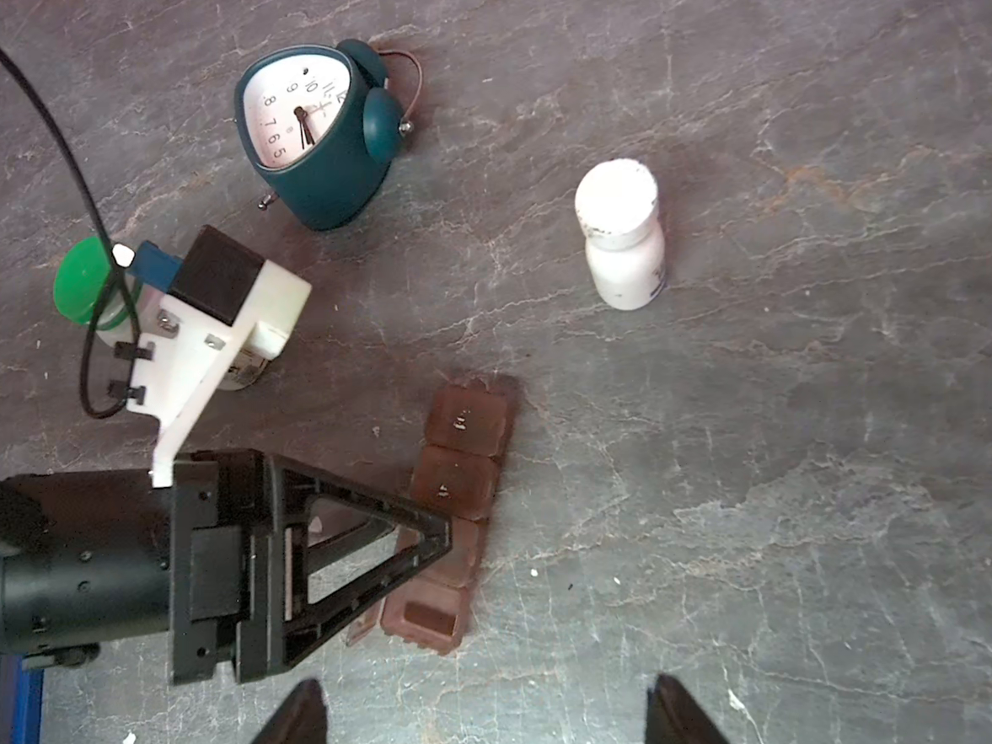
Operator: If the two objects were actually the same size, which would look bigger in the image, the small white bottle located at (619, 218) or the blue-green clock?
Robot: the small white bottle
Operator: Turn the image upside down: which of the blue-green clock or the green lid would now appear lower?
Robot: the blue-green clock
Operator: If I flick the blue-green clock sideways toward whichever left-or-right border of the image is farthest, does it go right or left?
Robot: right
Operator: To set a cup at the far right of the pair in the image, next to which object should it go, the green lid or the small white bottle located at (619, 218)?
Robot: the small white bottle
Operator: If a sonar at the camera pinged, whose echo would come back last, the blue-green clock or the small white bottle located at (619, 218)?
Robot: the blue-green clock
Operator: Seen from the camera, is the motion left or right when the hand shifts sideways from where the blue-green clock is to where the small white bottle located at (619, 218) is?
Robot: right
